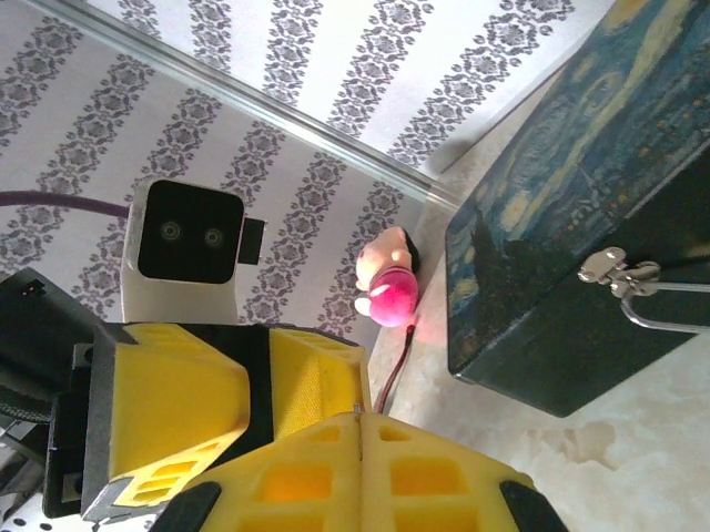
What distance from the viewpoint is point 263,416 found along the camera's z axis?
0.577 feet

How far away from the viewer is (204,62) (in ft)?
2.68

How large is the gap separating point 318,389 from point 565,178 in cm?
19.5

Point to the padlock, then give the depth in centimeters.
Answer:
(666, 324), 19.4 centimeters

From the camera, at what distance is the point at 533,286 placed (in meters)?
0.24

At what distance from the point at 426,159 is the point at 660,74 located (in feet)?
2.13

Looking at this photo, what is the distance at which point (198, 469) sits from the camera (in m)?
0.12

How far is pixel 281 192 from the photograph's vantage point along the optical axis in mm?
851

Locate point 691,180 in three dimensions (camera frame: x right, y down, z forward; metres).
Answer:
(0.137, -0.037, 0.176)

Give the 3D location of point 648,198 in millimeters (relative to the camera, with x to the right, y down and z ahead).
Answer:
(125, -31, 184)

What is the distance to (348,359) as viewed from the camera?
0.14 metres

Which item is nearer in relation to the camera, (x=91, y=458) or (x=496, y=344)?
(x=91, y=458)

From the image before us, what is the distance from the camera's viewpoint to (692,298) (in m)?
0.21

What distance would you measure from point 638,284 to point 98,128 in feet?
2.85

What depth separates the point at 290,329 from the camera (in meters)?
0.18

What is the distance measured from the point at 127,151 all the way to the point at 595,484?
33.10 inches

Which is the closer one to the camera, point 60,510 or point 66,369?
point 60,510

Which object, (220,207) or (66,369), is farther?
(66,369)
